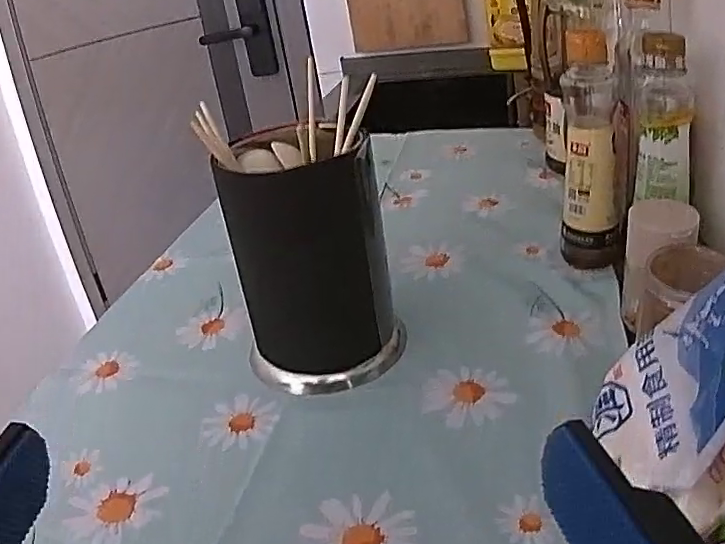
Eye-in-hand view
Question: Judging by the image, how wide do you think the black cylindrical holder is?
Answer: 4.0 inches

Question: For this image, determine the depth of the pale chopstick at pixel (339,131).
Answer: 16.7 inches

